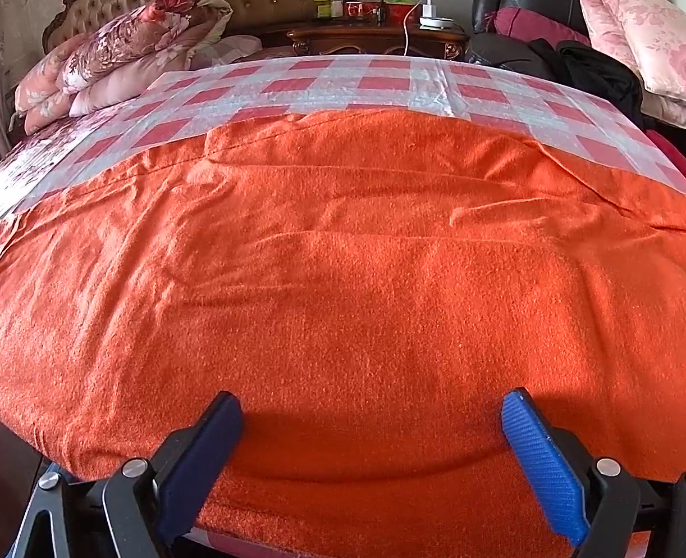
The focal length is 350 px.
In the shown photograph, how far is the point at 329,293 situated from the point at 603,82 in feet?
2.658

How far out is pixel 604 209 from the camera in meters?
0.159

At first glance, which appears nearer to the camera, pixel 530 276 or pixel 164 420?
pixel 164 420

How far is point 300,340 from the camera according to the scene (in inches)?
5.13

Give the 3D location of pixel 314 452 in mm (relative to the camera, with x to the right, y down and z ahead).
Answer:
(-10, 56, 102)

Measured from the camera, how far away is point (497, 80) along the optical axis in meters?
0.389

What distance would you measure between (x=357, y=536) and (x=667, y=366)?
14.0 centimetres

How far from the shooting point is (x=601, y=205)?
0.163 m

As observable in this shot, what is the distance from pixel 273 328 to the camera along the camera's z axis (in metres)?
0.134

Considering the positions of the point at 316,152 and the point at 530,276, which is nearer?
the point at 530,276

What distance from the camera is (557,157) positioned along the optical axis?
18.3 cm

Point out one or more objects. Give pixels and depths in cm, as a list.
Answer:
- checkered cloth (350,84): 35.9 cm

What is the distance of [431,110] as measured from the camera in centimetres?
29.3

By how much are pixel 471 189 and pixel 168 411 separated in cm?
18.2

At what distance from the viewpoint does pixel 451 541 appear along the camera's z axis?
7.8 cm

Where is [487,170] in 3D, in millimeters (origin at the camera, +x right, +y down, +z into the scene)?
(86, -67, 189)

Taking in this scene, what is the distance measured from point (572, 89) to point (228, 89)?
1.734 feet

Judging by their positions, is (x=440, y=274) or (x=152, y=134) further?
(x=152, y=134)
